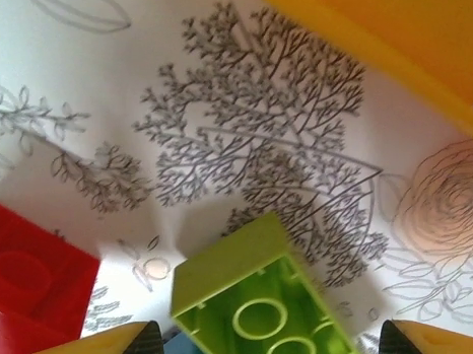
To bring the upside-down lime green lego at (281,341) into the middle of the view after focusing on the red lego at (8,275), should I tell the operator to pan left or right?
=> right
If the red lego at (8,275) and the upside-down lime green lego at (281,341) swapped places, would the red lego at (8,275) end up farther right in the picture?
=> yes
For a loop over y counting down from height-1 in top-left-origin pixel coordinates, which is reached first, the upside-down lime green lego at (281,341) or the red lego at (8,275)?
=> the upside-down lime green lego
